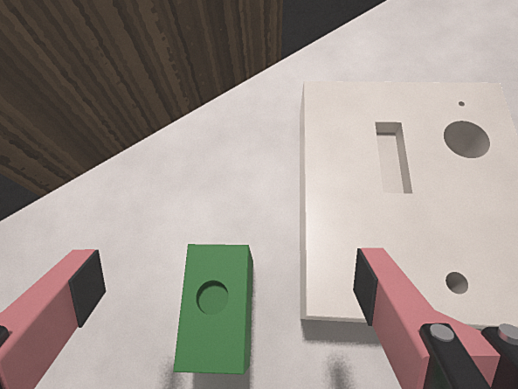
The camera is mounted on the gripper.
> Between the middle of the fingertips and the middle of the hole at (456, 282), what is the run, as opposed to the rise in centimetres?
Roughly 11.9 centimeters.
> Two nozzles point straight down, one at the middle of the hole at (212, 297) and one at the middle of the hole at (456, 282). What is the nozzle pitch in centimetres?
Roughly 13.8 centimeters.
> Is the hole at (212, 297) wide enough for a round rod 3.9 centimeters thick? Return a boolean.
False
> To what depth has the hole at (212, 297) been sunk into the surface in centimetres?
Roughly 0.8 centimeters.
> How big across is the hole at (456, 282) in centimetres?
Roughly 1.2 centimeters.
